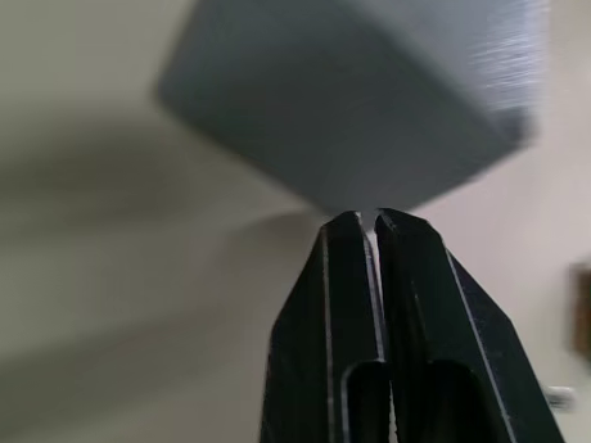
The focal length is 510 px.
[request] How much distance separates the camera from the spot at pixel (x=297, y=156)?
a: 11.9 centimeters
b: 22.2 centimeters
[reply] a
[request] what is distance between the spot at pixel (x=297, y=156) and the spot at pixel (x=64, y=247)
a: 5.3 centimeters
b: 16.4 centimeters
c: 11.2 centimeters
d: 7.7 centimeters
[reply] a
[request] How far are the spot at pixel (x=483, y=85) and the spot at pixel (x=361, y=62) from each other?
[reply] 2.4 centimeters
